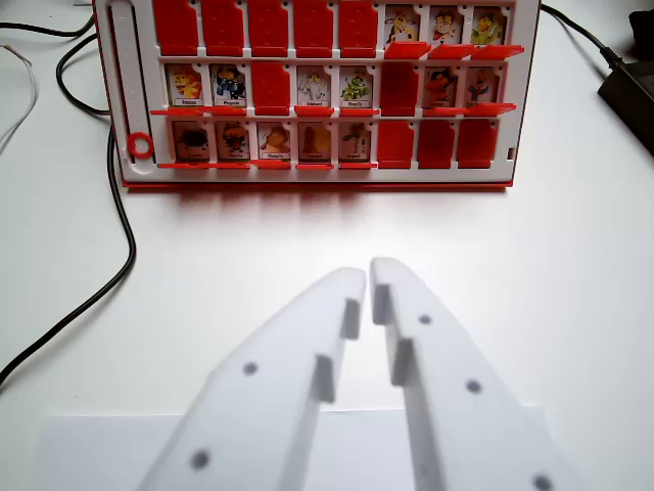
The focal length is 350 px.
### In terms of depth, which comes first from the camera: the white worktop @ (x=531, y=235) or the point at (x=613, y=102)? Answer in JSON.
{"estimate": "white worktop @ (x=531, y=235)"}

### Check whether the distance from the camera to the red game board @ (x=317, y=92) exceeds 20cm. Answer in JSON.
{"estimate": true}

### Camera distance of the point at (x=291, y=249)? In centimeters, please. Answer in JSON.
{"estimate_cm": 26.3}

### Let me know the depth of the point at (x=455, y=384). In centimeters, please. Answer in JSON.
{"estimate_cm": 6.1}

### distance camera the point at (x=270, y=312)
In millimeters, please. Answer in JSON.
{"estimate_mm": 239}

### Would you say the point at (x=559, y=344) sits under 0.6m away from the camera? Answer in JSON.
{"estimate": true}

